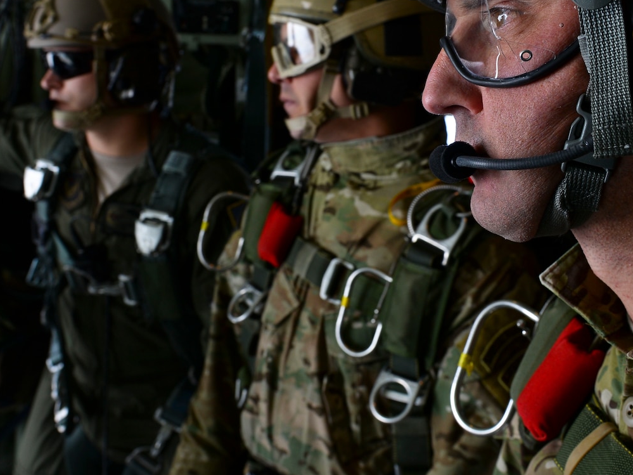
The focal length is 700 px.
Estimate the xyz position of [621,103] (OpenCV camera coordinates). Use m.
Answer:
(0.34, -0.15, 0.76)

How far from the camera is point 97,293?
8.75ft

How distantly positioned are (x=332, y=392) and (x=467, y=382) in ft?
1.36

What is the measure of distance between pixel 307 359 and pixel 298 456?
24 cm

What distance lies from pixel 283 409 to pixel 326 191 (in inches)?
23.0

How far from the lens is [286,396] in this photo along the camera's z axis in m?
1.84

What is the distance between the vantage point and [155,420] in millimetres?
2788

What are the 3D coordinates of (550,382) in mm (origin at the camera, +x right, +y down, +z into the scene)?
(341, 208, 1041)

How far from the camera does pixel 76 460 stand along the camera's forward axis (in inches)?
108

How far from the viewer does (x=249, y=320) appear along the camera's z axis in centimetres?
204

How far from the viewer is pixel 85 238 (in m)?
2.70

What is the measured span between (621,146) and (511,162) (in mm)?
134

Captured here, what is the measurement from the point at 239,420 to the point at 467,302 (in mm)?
960

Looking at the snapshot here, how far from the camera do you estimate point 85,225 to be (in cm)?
270

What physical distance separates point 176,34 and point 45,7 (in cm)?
54

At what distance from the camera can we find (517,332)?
4.69 feet

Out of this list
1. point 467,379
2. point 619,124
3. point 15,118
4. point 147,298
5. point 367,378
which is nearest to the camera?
point 619,124

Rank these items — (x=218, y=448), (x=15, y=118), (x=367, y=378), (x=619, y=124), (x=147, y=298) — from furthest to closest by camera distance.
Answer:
(x=15, y=118), (x=147, y=298), (x=218, y=448), (x=367, y=378), (x=619, y=124)

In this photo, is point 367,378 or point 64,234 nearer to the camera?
point 367,378

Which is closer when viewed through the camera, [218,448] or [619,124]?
[619,124]

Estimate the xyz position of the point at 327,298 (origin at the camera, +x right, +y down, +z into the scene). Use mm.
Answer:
(29, 148, 1763)

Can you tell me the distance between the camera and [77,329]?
108 inches

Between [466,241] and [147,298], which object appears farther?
[147,298]
